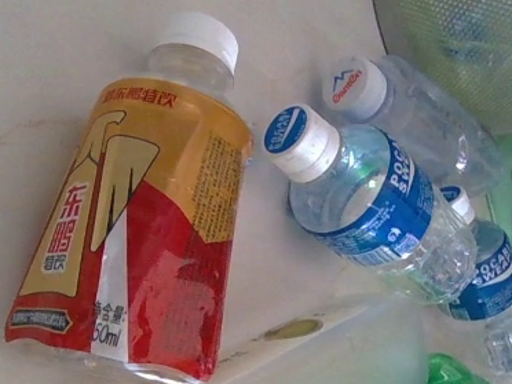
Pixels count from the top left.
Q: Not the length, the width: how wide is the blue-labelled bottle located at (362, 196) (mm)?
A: roughly 59 mm
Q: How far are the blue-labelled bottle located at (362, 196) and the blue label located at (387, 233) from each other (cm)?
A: roughly 2.5 cm
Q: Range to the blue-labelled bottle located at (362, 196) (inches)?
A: roughly 9.9 in
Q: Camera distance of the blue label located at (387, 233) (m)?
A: roughly 0.265 m
